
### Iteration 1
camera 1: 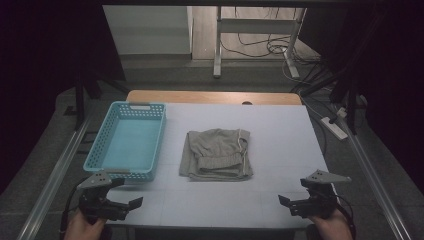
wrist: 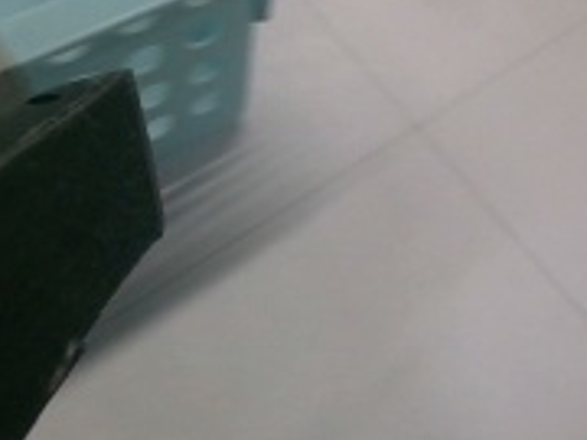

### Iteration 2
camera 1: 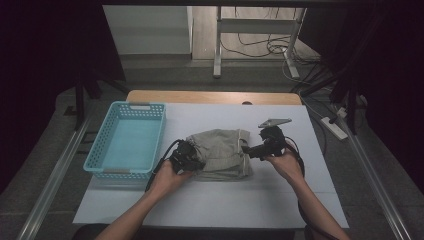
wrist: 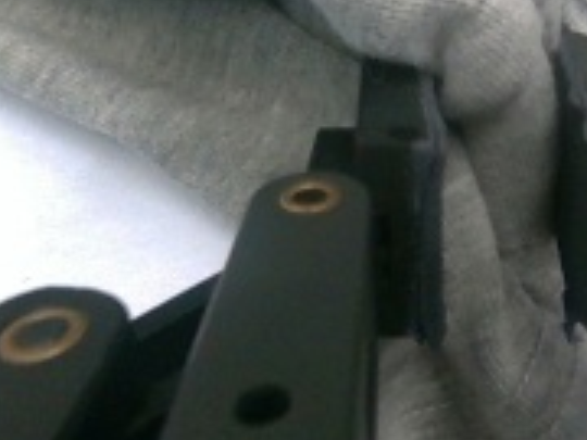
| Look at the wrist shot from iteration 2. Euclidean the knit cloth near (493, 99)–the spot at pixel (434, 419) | 0.04 meters. |
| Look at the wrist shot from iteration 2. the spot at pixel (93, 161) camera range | 0.12 meters. |
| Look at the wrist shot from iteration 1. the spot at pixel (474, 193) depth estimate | 0.21 meters. |
